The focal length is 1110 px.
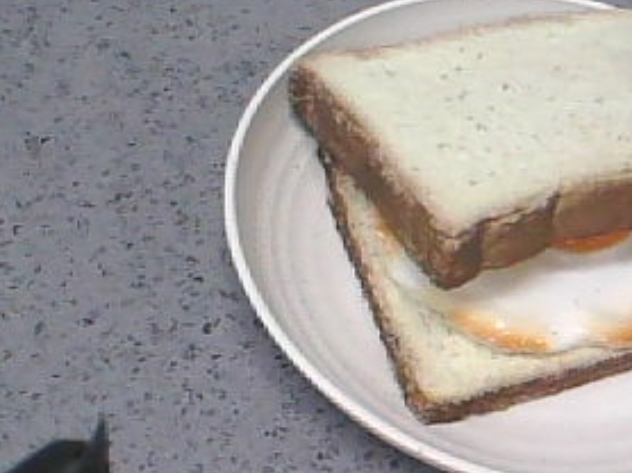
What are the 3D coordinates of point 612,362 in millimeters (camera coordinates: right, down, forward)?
(86, 37, 315)

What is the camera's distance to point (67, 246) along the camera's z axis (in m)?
0.348

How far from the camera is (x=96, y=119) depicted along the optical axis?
381 mm

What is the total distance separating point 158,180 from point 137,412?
0.277 feet

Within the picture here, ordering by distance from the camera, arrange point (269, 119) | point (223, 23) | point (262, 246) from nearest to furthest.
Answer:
point (262, 246)
point (269, 119)
point (223, 23)

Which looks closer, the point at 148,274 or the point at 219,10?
the point at 148,274

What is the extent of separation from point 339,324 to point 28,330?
0.087 m

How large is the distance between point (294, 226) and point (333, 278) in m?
0.022

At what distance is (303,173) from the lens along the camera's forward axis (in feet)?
1.195

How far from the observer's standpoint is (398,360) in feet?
1.024

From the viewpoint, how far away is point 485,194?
302 millimetres

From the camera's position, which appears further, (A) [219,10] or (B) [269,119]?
(A) [219,10]

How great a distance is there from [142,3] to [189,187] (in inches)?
3.55

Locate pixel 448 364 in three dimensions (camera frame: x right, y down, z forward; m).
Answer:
(0.037, 0.036, 0.308)

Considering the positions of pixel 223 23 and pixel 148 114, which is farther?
pixel 223 23

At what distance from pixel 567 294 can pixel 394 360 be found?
2.12 inches

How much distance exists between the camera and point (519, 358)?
1.019ft

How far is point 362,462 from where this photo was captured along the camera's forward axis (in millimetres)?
307

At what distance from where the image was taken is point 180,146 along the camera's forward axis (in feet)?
1.237

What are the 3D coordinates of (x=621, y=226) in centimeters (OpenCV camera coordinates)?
(8.9, -0.3, 31.9)

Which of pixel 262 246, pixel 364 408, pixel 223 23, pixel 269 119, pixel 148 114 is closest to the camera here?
pixel 364 408

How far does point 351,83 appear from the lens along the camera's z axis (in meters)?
0.347

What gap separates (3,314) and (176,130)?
0.087 metres
